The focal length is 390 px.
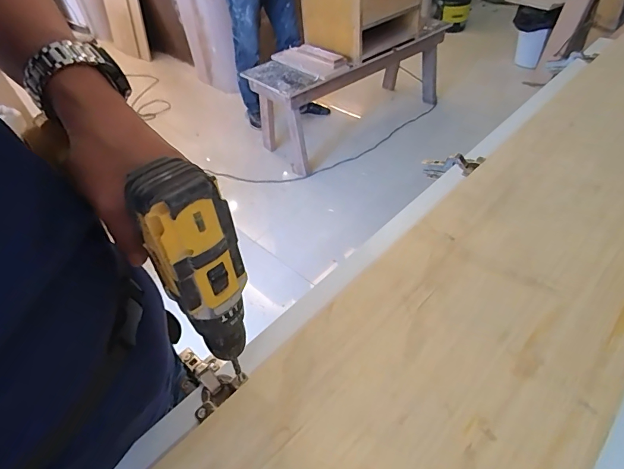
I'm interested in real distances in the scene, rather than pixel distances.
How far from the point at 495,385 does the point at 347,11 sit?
1.769 meters

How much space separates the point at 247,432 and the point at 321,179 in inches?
70.86

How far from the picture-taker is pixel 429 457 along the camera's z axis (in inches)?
12.89

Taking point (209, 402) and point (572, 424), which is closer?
point (572, 424)

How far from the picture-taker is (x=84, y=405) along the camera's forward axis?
26.0cm

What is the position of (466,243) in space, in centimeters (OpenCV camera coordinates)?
(19.8, 1.2, 49.8)

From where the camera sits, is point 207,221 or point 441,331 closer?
point 207,221

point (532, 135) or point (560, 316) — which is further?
point (532, 135)

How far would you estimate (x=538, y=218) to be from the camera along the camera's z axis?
52.0 cm

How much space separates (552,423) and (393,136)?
6.408 ft

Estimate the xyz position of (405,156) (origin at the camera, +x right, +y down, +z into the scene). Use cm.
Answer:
(49.8, -41.5, 208.4)

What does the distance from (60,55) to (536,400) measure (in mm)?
473

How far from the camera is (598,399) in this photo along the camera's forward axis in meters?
0.353

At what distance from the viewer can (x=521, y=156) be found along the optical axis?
61.9cm

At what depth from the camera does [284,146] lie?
211.4 cm

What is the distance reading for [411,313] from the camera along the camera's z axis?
1.417ft

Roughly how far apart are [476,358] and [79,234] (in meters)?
0.365

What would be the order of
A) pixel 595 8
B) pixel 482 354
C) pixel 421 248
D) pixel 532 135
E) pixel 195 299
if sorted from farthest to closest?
pixel 595 8 > pixel 532 135 > pixel 421 248 > pixel 482 354 > pixel 195 299

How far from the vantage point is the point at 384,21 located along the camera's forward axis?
1.779m

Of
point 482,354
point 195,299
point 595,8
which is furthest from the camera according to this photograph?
point 595,8

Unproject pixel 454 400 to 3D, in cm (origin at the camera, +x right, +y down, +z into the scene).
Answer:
(13.2, 15.3, 35.9)

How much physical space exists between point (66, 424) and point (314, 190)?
1871mm

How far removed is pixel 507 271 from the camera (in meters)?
0.456
